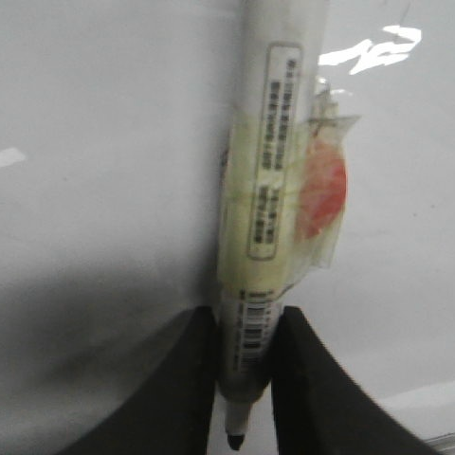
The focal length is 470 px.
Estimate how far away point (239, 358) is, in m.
0.11
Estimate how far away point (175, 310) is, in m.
0.13
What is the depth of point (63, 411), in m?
0.14
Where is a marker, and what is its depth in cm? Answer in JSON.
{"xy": [282, 28], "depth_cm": 8.3}
